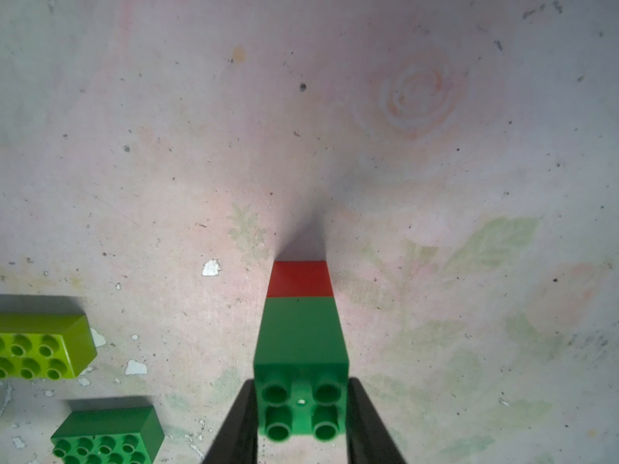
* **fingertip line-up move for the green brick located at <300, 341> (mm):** right by 1, up by 17
